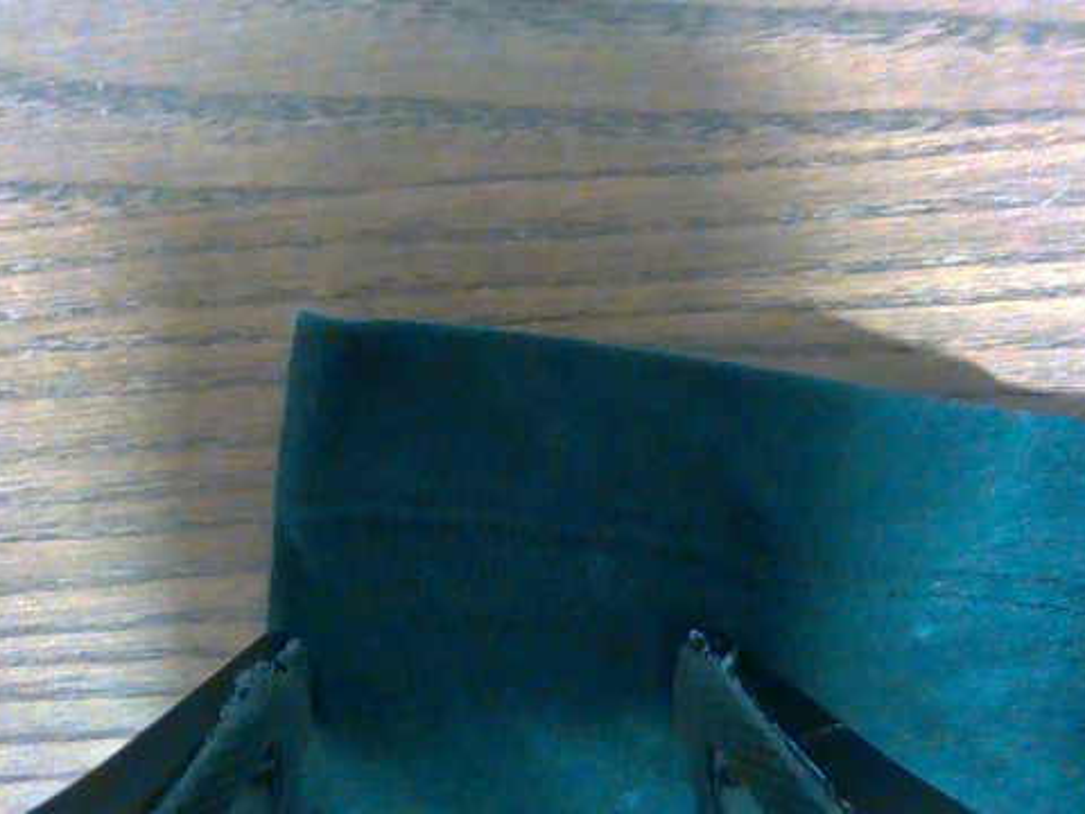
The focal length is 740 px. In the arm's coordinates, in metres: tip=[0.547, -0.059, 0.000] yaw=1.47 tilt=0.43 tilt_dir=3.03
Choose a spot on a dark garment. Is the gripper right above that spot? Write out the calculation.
Dark garment: pixel (561, 498)
Going straight down, the gripper lands at: (486, 659)
Gap right in the picture ≈ 0.010 m
Gap up in the picture ≈ 0.022 m
Picture right, in the arm's axes = (cos(yaw), sin(yaw)) = (cos(1.47), sin(1.47)) = (0.101, 0.995)
Picture up, in the arm's axes = (-sin(yaw), cos(yaw)) = (-0.995, 0.101)
Move = gap right × picture right + gap up × picture up = 0.010 × (0.101, 0.995) + 0.022 × (-0.995, 0.101) = (-0.021, 0.012) m
Goal = tip + move = (0.547, -0.059) + (-0.021, 0.012) = (0.526, -0.047) m
Distance to move = √((-0.021)² + 0.012²) = 0.024 m
Lined up (within 0.02 m)? 0.024 ≥ 0.02, so no
